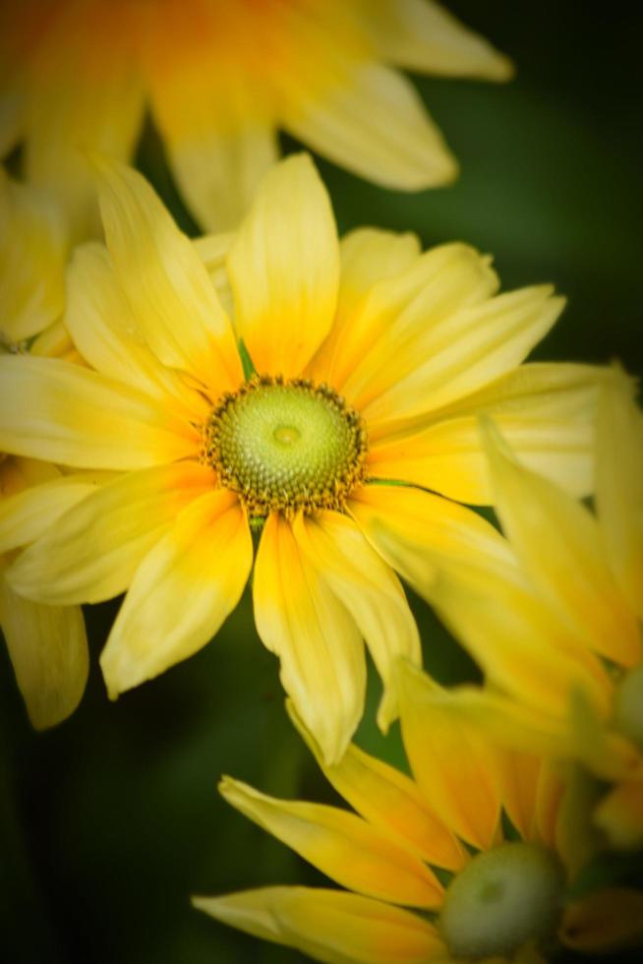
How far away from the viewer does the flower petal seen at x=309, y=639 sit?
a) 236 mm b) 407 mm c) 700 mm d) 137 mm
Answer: a) 236 mm
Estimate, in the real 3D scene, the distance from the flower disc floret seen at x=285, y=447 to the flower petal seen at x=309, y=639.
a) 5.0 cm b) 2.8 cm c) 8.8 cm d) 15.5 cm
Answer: b) 2.8 cm
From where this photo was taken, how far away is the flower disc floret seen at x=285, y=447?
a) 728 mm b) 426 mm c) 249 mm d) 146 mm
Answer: c) 249 mm
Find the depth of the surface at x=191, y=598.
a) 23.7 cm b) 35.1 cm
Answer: a) 23.7 cm
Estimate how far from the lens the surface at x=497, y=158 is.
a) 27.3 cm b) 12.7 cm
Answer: a) 27.3 cm
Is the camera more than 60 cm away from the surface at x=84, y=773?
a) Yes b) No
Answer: b) No
